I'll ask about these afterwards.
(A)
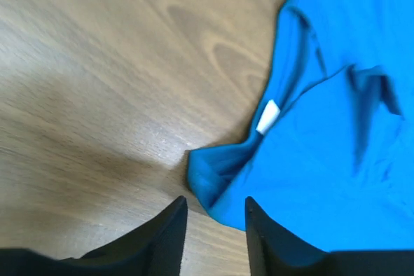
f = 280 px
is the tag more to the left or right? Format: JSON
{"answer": "right"}

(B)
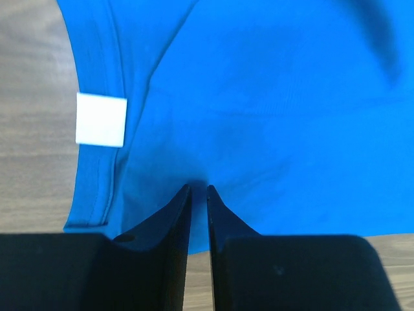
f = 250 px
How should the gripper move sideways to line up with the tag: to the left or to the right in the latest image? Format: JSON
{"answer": "left"}

